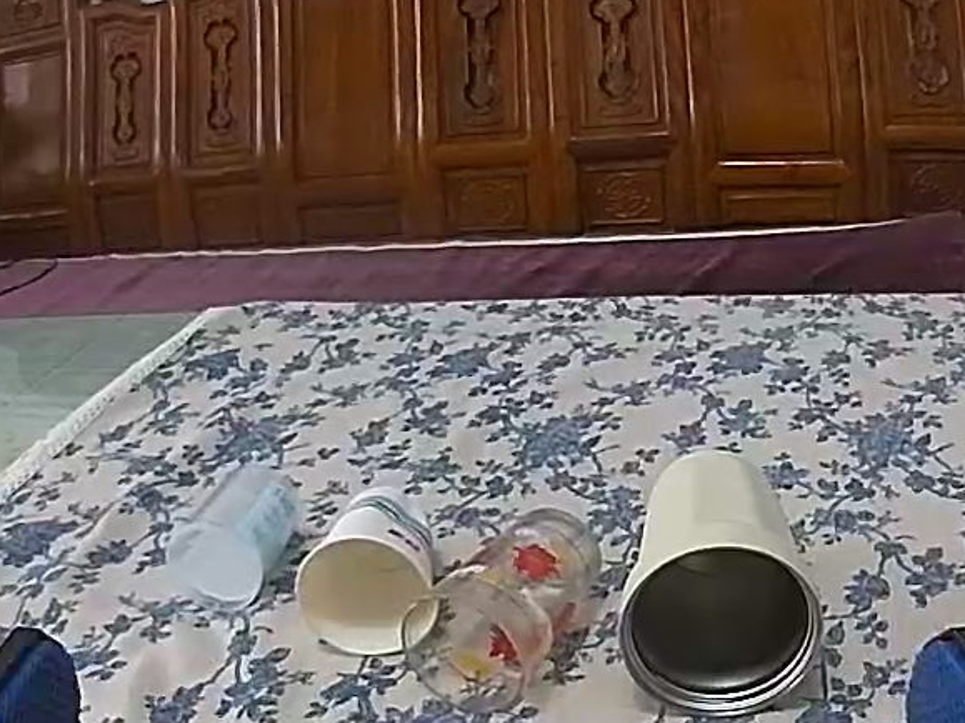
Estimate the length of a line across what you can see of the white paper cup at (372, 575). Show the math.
Physical size ~ 6.1 cm
Endpoints: (316, 546), (422, 601)
Size in pixels = sqrt((422 - 316)**2 + (601 - 546)**2) = 119 px
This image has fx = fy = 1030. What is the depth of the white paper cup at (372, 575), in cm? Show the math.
Distance from the camera = focal length * physical size / size in pixels = 1030 * 6.1 / 119 = 52.8 cm
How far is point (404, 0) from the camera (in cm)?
163.3
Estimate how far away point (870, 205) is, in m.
1.473
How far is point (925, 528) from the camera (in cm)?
55.7
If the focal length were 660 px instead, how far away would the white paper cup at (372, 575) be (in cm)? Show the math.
Distance from the camera = focal length * physical size / size in pixels = 660 * 6.1 / 119 = 33.8 cm
